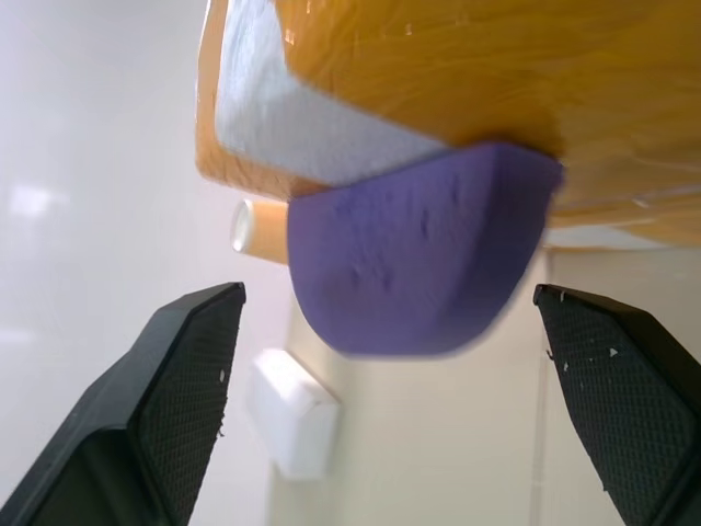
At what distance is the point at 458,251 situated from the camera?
0.251ft

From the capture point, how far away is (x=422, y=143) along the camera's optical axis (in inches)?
2.88

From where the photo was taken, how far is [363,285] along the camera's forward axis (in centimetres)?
9.9

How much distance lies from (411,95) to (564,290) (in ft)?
0.184

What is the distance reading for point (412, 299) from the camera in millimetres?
86

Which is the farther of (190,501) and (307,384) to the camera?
(307,384)

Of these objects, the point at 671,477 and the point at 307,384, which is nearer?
the point at 671,477

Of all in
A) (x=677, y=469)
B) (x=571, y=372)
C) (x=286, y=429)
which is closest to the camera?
(x=677, y=469)

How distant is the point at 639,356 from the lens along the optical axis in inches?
2.71

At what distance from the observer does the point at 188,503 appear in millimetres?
70

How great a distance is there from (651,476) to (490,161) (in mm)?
54

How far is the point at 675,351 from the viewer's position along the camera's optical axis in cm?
6.9

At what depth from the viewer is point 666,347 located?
70 millimetres

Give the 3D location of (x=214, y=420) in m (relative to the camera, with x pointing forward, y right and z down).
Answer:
(0.081, -0.026, 0.029)

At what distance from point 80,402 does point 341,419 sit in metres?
0.360

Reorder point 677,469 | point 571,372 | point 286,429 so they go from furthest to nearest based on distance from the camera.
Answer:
point 286,429
point 571,372
point 677,469

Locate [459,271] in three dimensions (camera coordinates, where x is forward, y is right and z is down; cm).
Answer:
(7.8, 2.0, 0.1)

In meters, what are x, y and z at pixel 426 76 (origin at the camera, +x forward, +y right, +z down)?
(0.058, 0.010, -0.025)

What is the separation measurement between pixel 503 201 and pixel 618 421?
0.139ft

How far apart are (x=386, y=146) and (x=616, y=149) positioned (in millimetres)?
38

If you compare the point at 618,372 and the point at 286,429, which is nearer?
the point at 618,372

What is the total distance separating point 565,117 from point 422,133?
0.070ft

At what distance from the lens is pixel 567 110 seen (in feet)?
0.205
